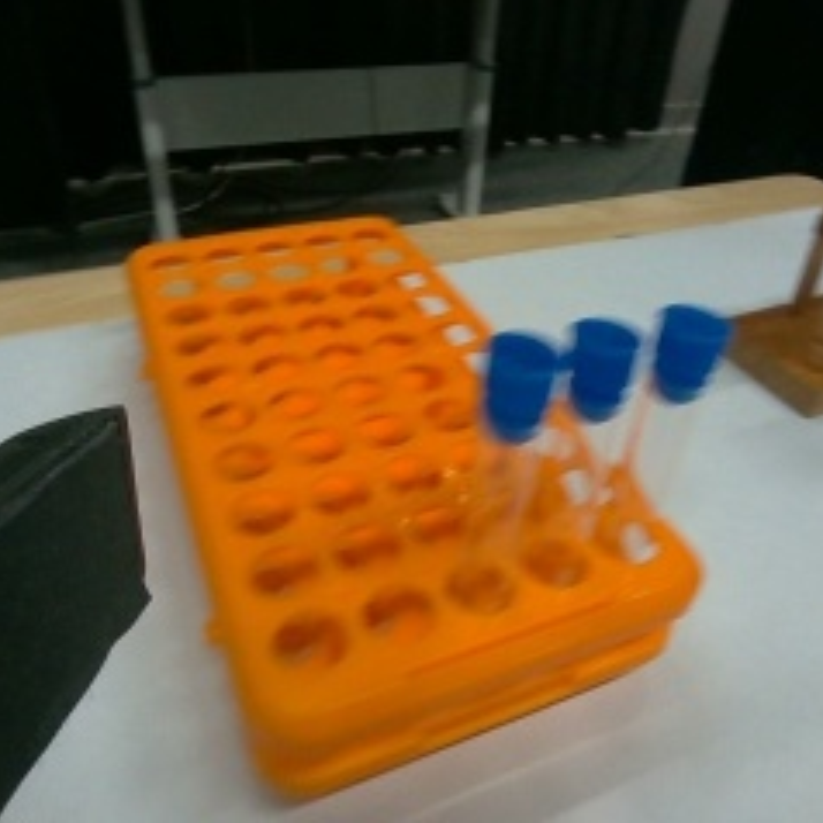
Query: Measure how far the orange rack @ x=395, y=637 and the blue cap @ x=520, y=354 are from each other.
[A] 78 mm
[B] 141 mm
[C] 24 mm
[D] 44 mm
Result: A
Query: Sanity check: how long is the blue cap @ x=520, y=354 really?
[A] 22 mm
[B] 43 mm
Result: A
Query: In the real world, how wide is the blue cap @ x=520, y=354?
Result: 13 mm
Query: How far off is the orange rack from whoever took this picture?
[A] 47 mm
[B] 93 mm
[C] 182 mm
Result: C
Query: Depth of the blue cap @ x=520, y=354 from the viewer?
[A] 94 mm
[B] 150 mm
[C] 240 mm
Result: B
